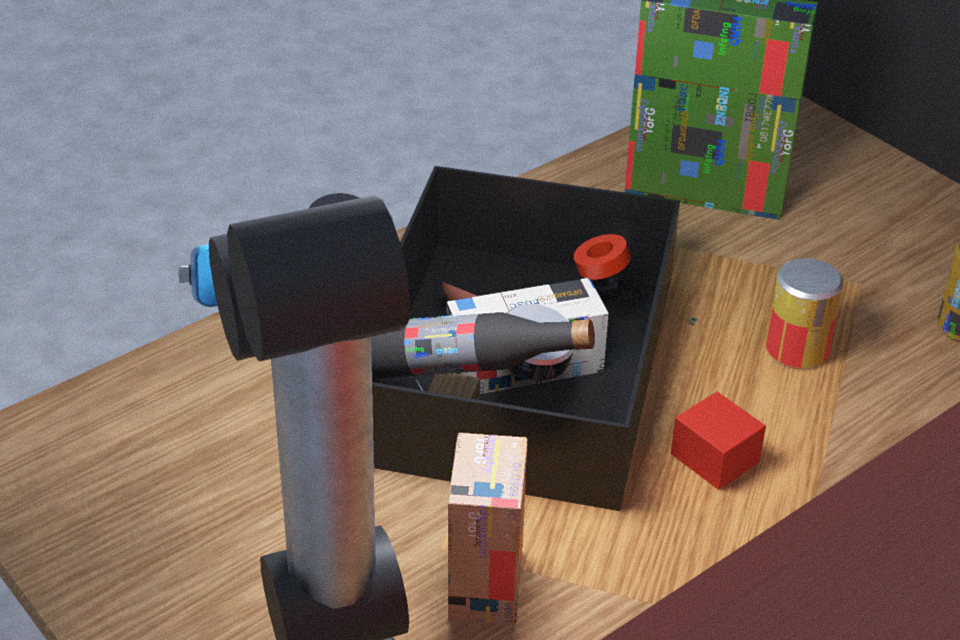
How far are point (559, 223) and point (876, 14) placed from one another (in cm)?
55.3

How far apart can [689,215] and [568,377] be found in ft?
1.20

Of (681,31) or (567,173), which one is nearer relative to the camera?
(681,31)

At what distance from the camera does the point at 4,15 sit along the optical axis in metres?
3.98

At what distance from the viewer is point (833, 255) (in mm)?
1966

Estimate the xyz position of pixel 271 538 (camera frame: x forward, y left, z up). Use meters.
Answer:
(1.590, 0.212, -0.222)

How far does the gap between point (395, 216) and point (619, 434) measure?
72.27 inches

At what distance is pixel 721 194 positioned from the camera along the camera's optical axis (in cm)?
202.2

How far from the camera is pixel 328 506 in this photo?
47.74 inches

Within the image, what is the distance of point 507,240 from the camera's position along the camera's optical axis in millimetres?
1938

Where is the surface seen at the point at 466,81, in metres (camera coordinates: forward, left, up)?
(3.758, 0.032, 0.574)

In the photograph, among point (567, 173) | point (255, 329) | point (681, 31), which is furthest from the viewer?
point (567, 173)

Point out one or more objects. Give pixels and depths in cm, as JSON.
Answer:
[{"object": "bottle", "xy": [473, 343], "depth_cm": 159.1}, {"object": "box", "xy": [486, 528], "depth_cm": 142.4}]

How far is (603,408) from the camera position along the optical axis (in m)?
1.74

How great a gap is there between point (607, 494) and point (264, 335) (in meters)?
0.65

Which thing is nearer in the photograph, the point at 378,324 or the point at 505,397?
the point at 378,324

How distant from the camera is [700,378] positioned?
1785mm

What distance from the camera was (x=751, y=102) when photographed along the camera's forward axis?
6.320ft
